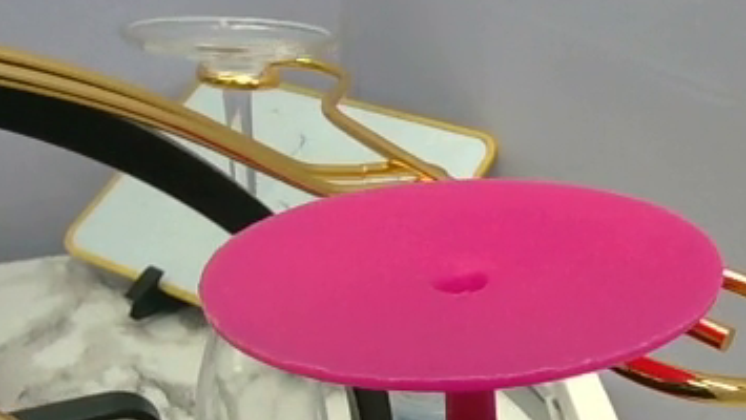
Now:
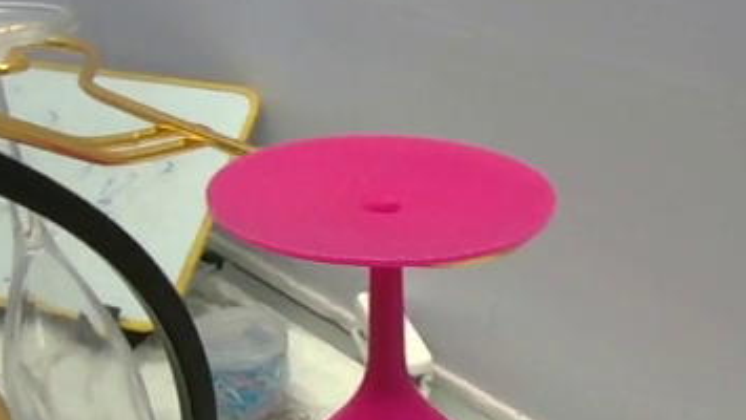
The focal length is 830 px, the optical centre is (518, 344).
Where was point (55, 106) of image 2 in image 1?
[308, 132]
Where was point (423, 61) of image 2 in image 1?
[676, 128]
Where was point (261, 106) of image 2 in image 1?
[497, 154]
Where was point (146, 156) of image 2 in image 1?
[372, 194]
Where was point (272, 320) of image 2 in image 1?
hidden
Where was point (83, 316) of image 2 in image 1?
hidden
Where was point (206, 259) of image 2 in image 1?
hidden
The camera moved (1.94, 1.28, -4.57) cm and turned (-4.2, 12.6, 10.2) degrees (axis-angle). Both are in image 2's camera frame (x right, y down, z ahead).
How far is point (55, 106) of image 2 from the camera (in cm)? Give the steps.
Match in image 1: (308, 132)
Lens distortion: small
Corrected for the turn = (308, 132) rotated by (4.2, -12.6, -10.2) degrees = (47, 106)
Parallax in x = 47 − 55 = -8 px, too small to triangulate
Estimated depth ≈ 64.4 cm
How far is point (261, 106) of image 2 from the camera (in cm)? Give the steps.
Match in image 1: (497, 154)
Lens distortion: small
Corrected for the turn = (497, 154) rotated by (4.2, -12.6, -10.2) degrees = (267, 105)
Parallax in x = 267 − 261 = 6 px, too small to triangulate
Estimated depth ≈ 63.4 cm
